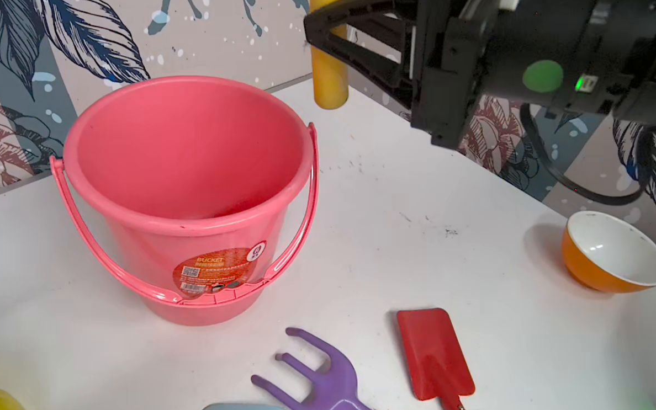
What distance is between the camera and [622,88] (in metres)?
0.169

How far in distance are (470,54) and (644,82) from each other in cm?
6.4

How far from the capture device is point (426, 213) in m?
0.594

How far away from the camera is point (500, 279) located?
526mm

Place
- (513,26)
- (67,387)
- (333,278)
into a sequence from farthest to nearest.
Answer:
(333,278)
(67,387)
(513,26)

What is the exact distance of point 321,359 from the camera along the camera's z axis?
39.1 cm

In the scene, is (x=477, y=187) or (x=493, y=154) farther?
(x=493, y=154)

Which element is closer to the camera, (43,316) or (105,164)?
(105,164)

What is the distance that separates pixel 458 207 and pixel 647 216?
0.295 m

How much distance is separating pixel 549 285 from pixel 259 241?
1.381 feet

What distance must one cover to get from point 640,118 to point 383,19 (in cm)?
12.1

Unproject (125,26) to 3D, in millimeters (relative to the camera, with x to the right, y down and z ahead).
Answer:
(-306, -252, 544)

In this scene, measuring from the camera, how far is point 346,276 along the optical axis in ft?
1.564

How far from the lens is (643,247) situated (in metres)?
0.548

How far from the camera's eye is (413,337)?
42.0 centimetres

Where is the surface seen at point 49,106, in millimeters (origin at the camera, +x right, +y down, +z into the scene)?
(-404, -135, 502)

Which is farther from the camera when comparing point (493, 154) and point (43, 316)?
point (493, 154)

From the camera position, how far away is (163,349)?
359mm

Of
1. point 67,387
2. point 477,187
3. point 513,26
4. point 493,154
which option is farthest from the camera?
point 493,154

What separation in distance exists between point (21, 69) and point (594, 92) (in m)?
0.604

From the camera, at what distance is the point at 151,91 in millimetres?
370

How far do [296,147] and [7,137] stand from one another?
436mm

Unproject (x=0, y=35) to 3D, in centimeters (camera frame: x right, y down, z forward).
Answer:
(-40.8, -19.8, 42.8)
